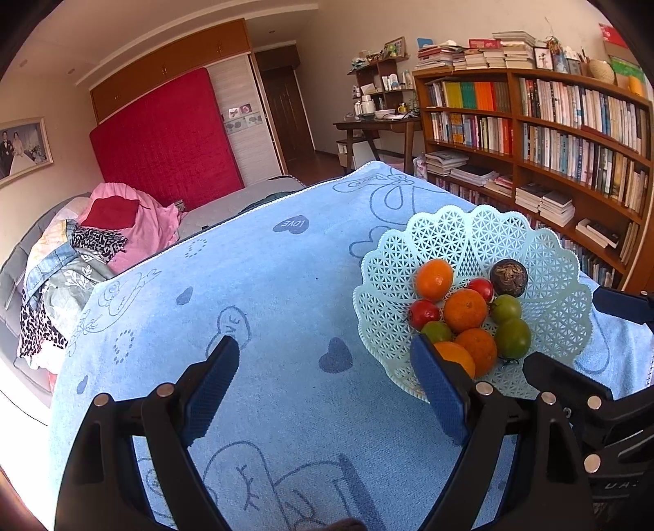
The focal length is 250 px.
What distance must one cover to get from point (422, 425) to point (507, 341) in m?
0.092

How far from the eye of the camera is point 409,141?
5.308 feet

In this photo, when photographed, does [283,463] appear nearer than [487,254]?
Yes

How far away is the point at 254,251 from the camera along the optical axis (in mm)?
395

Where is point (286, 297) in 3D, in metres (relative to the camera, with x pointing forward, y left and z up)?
(0.296, 0.045, -0.033)

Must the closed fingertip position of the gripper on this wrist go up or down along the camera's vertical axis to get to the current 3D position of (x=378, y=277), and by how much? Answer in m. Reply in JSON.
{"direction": "up", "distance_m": 0.027}

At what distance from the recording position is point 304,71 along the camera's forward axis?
376.0cm

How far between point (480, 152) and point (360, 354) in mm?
1562

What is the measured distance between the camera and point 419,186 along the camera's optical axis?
1.490 ft

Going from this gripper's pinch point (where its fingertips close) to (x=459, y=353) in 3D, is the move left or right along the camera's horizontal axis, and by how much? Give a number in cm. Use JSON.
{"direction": "right", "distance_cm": 9.0}

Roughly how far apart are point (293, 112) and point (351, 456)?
584.6cm

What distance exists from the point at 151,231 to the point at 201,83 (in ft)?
6.913

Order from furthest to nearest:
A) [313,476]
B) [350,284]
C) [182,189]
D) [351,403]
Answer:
[182,189] → [350,284] → [351,403] → [313,476]

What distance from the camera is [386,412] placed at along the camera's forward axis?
0.169 meters

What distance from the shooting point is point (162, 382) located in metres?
0.219

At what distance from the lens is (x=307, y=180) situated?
11.061ft

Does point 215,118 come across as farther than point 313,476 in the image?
Yes

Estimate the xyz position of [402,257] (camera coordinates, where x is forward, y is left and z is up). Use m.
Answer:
(0.252, -0.080, 0.012)

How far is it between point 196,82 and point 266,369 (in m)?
3.314

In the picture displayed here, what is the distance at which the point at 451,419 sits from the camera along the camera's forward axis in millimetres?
67

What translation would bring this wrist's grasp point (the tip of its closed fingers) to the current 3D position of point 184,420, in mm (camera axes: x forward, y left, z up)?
(-71, 44, -13)

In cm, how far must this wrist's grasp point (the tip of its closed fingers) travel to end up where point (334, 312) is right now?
13.2

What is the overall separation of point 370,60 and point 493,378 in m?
2.659

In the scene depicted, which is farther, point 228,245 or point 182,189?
point 182,189

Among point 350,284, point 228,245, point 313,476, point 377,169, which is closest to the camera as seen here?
point 313,476

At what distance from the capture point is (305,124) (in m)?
4.928

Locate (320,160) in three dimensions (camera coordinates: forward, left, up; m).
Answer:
(4.320, 0.079, 2.004)
